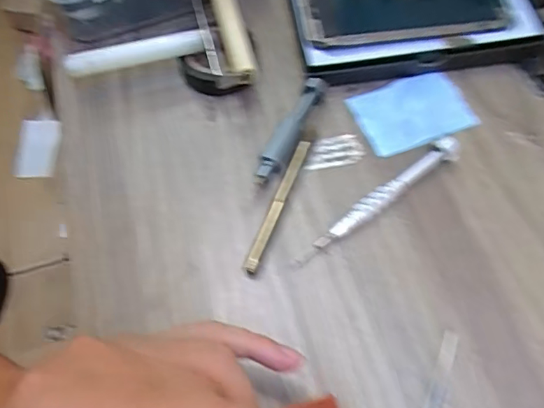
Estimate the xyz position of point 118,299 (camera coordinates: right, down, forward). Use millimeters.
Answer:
(-90, 56, 308)

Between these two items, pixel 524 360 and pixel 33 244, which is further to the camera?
pixel 33 244

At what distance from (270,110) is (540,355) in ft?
0.73

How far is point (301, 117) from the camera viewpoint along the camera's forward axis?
35.4cm

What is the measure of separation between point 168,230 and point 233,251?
0.04m

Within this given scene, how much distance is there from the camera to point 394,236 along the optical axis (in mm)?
320

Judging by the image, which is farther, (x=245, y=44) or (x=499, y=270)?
(x=245, y=44)

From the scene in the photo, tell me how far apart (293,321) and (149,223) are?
0.356 feet

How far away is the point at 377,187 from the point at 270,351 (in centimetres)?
12.9

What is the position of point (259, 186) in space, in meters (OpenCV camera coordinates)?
(-0.008, -0.011, 0.335)

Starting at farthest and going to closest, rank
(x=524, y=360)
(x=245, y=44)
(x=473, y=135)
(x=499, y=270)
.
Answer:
(x=245, y=44) > (x=473, y=135) > (x=499, y=270) > (x=524, y=360)

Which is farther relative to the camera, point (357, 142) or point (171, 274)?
point (357, 142)

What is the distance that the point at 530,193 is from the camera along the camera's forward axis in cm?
33.6

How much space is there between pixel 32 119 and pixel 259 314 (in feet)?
3.77

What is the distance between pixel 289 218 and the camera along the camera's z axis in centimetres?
32.5

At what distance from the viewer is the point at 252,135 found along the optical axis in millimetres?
356

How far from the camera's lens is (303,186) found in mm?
339

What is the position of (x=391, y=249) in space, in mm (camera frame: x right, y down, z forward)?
(72, 28, 317)

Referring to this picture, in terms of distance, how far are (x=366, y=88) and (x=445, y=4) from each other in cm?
10.6

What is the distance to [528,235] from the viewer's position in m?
0.32

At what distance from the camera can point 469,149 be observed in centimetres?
34.3

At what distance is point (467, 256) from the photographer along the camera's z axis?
1.029 ft

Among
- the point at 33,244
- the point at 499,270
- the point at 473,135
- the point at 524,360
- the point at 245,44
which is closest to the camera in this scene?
the point at 524,360
